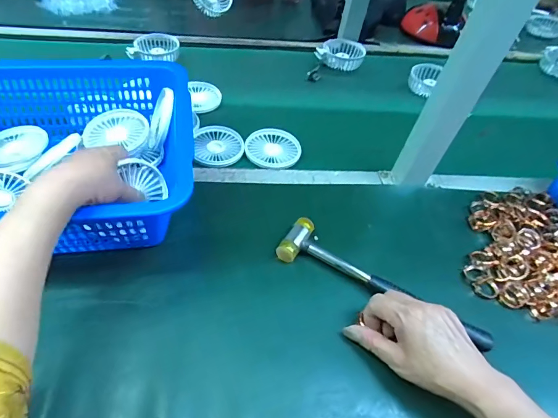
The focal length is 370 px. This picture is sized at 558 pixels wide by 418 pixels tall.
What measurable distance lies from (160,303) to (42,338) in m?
0.117

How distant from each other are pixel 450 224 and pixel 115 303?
44.1 cm

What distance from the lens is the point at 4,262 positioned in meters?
0.235

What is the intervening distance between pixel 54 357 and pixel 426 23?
94.2 centimetres

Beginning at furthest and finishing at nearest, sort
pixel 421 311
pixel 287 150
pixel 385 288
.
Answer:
1. pixel 287 150
2. pixel 385 288
3. pixel 421 311

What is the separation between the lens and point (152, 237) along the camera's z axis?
0.418 m

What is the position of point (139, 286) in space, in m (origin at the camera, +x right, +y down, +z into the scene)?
(-0.158, 0.088, 0.400)

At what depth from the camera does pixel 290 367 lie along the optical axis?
36.8 cm

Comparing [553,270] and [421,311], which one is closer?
[421,311]

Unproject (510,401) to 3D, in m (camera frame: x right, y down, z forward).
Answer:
(0.187, 0.157, 0.318)

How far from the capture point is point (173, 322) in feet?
1.248

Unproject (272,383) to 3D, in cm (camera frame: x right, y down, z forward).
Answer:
(-0.8, 17.1, 35.8)

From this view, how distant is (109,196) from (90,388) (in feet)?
0.598

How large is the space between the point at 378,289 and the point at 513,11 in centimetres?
30.5

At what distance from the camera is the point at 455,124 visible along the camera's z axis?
46.7cm

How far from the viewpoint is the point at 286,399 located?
35.2cm

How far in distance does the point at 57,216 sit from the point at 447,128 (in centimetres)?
44.5

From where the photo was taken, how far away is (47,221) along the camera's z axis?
0.885 ft

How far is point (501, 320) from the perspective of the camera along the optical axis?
0.455 m

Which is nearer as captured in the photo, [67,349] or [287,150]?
[67,349]

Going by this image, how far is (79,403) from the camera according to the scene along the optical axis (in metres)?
0.321

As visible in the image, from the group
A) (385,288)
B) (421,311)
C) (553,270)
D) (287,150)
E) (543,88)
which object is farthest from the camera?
(543,88)

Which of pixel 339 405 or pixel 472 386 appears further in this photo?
pixel 339 405
